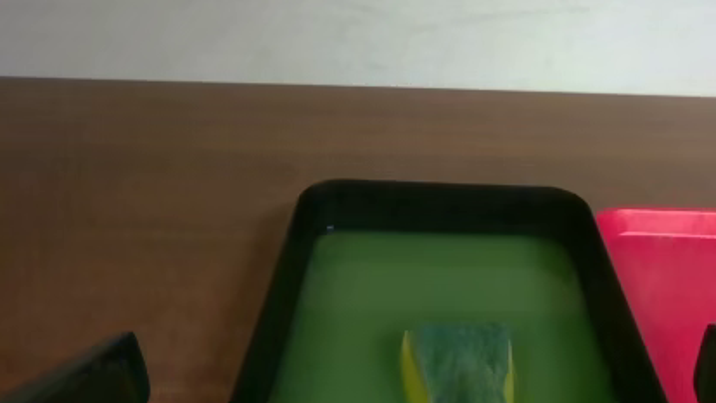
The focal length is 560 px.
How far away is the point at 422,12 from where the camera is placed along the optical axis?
22.58 inches

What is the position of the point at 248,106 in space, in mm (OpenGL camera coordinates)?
(-109, 97, -580)

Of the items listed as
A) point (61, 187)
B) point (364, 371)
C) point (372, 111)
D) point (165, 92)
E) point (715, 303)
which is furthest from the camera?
point (165, 92)

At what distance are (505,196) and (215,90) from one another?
0.368m

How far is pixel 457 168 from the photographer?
0.470m

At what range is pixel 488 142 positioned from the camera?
50.6 centimetres

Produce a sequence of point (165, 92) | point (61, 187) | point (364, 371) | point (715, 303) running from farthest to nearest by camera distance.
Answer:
point (165, 92) > point (61, 187) > point (715, 303) > point (364, 371)

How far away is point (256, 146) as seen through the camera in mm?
513

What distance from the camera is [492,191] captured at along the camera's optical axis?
0.371 meters

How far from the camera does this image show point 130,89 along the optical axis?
2.040 ft

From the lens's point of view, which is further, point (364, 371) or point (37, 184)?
point (37, 184)

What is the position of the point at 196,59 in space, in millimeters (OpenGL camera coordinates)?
(-175, 156, -630)

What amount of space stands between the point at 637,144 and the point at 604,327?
10.34 inches

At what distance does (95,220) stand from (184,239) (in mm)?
71

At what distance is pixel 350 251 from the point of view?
0.378 metres

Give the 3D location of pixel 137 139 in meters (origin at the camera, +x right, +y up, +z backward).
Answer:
(-0.195, 0.057, -0.527)

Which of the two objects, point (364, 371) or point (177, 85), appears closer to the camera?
point (364, 371)

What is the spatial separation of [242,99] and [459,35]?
23.7 centimetres

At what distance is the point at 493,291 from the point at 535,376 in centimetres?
6.3

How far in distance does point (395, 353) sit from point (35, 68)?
56.1 centimetres

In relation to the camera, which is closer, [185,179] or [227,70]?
[185,179]

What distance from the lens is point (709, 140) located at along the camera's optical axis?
499mm

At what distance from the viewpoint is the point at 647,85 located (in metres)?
0.586
